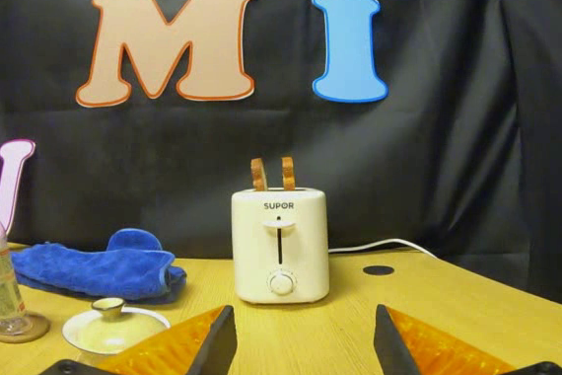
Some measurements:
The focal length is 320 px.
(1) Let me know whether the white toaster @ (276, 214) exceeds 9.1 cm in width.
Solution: Yes
